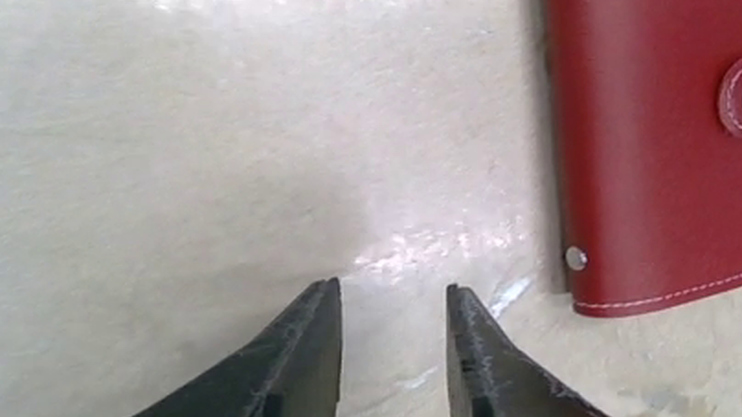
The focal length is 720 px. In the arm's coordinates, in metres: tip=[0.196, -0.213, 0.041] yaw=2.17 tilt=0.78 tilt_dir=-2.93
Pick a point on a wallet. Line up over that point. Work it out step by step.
Wallet: pixel (682, 59)
Spot straight below the gripper: (350, 262)
Offset right in the picture ~ 0.082 m
Offset up in the picture ~ 0.051 m
Picture right, in the arm's axes = (cos(yaw), sin(yaw)) = (cos(2.17), sin(2.17)) = (-0.564, 0.826)
Picture up, in the arm's axes = (-sin(yaw), cos(yaw)) = (-0.826, -0.564)
Move = offset right * picture right + offset up * picture up = 0.082 * (-0.564, 0.826) + 0.051 * (-0.826, -0.564) = (-0.088, 0.039) m
Target = tip + move = (0.196, -0.213) + (-0.088, 0.039) = (0.108, -0.174) m
Distance to move = sqrt((-0.088)**2 + 0.039**2) = 0.096 m
Lined up before moving (within 0.02 m)? 0.096 >= 0.02, so no
